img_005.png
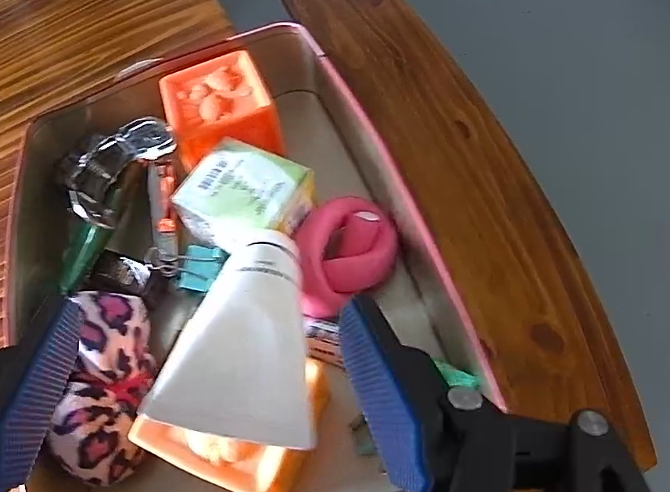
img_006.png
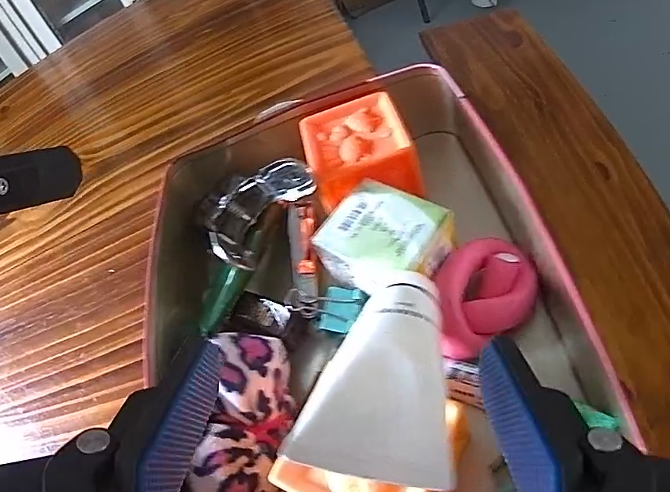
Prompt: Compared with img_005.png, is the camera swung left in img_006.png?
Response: yes

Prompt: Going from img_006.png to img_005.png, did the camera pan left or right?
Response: right

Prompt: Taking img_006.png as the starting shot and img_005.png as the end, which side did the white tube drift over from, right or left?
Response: right

